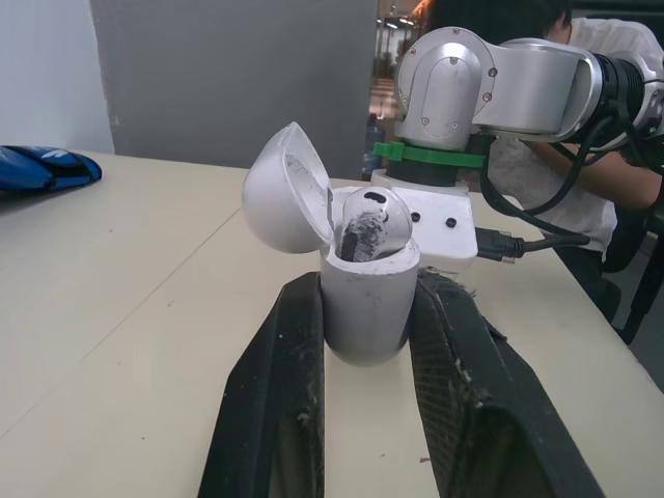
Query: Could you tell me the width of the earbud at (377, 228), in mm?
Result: Roughly 14 mm.
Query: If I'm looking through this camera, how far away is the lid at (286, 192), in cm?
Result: Roughly 7.0 cm from the viewpoint.
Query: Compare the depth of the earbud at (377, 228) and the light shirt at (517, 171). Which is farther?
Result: The light shirt is the farther one.
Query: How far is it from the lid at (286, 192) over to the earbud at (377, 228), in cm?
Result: Just about 2.0 cm.
